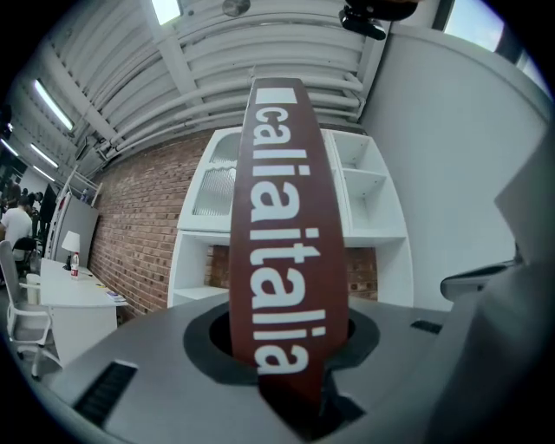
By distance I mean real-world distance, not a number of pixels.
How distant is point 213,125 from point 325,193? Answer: 182.1 cm.
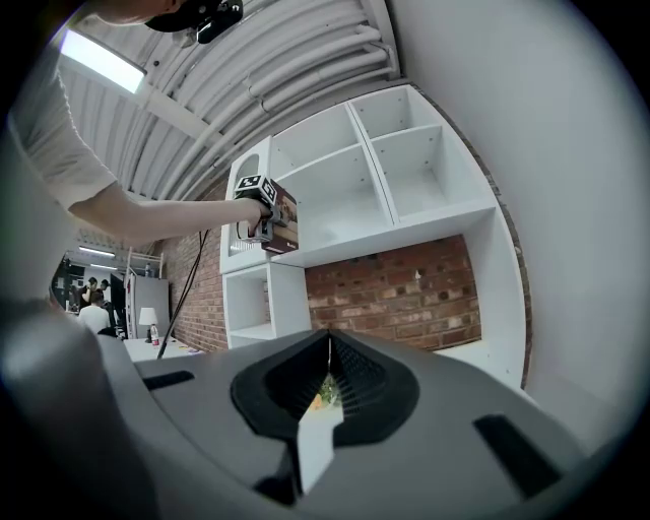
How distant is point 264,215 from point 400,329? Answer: 65.5 cm.
